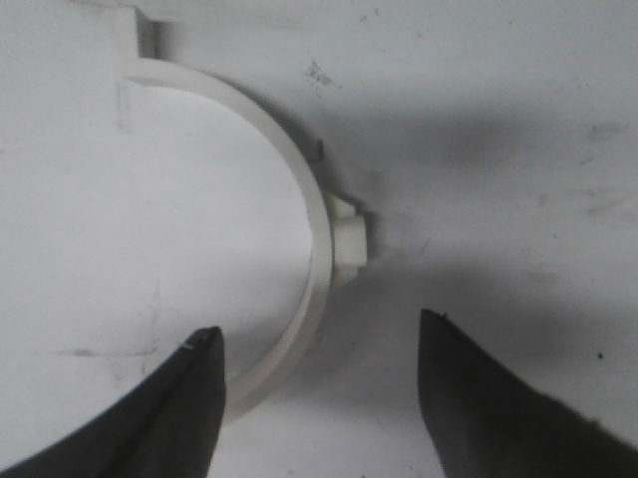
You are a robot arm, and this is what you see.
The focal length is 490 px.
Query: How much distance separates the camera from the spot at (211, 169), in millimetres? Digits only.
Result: 175
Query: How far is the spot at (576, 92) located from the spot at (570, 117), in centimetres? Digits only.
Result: 0.9
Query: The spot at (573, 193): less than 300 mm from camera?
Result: Yes.
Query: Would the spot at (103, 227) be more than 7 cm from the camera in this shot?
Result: Yes.
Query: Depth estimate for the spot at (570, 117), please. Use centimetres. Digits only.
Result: 18.2
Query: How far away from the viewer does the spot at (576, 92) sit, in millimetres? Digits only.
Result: 182
